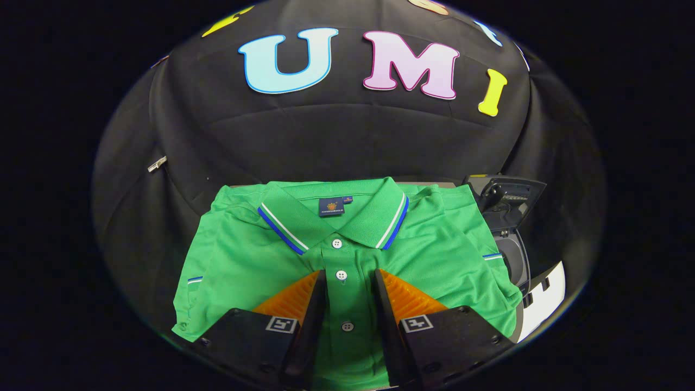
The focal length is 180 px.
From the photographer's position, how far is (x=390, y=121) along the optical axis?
59.5 cm

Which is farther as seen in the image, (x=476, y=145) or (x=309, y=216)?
(x=476, y=145)

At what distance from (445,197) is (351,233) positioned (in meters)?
0.151

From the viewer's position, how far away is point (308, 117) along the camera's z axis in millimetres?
536

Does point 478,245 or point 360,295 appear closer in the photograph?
point 360,295

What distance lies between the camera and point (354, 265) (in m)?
0.152

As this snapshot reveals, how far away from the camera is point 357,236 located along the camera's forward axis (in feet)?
0.551

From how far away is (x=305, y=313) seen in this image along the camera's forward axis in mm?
77

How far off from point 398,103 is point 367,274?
0.640 meters

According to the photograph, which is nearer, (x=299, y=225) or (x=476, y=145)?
(x=299, y=225)

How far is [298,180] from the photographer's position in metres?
0.761

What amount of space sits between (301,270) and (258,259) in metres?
0.048

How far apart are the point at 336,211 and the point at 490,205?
0.394 m

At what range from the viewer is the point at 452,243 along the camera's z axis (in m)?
0.167

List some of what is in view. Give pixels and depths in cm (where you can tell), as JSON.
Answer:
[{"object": "white button", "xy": [341, 275], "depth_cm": 14.4}, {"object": "washing machine", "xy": [513, 256]}]

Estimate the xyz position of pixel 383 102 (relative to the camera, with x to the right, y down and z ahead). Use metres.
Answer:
(0.114, -0.405, 0.529)

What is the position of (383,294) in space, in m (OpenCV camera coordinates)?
(0.021, 0.069, 0.101)

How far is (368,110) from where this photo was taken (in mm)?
549
